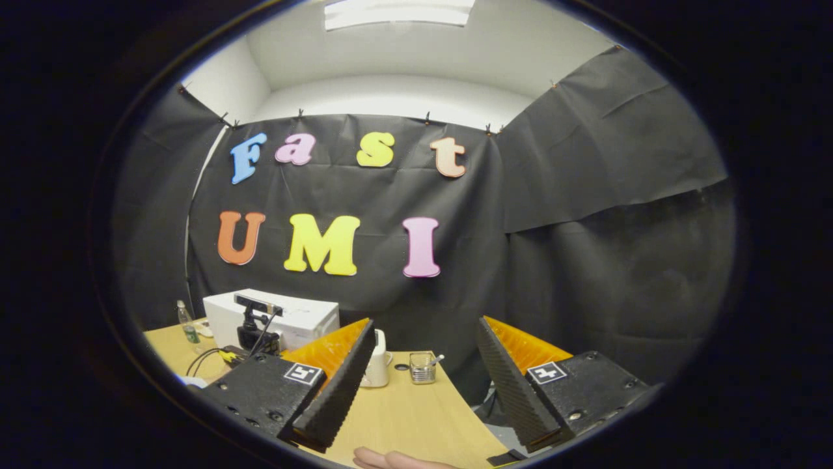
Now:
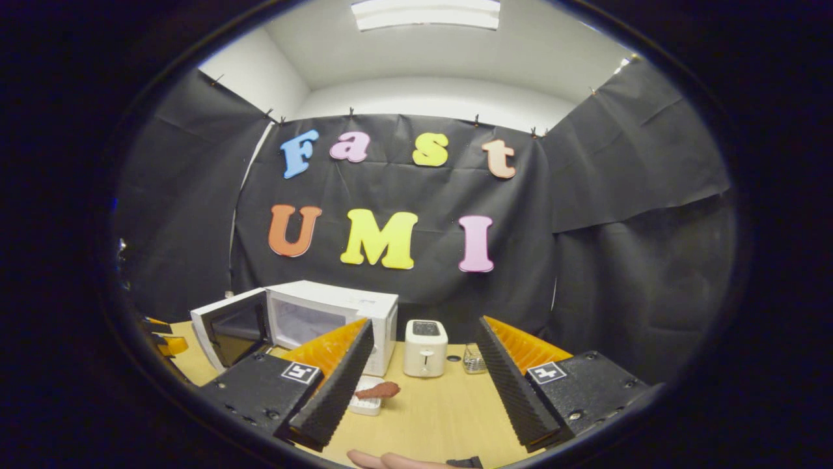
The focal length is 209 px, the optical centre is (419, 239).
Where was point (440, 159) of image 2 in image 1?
[385, 159]
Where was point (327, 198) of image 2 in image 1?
[271, 203]
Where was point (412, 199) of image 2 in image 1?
[355, 202]
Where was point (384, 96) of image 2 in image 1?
[338, 95]
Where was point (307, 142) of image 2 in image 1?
[255, 145]
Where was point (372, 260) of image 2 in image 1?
[315, 267]
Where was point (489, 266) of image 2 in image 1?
[435, 270]
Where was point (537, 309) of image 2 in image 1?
[492, 312]
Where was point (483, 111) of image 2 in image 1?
[436, 108]
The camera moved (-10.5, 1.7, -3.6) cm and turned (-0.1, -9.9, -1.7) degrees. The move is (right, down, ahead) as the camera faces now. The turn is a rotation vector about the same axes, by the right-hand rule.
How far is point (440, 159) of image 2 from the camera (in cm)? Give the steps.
Same point in image 1: (385, 159)
Lens distortion: too large to triangulate
Estimated depth ≈ 107.8 cm
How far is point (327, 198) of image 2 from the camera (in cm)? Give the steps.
Same point in image 1: (271, 203)
Lens distortion: too large to triangulate
Estimated depth ≈ 101.1 cm
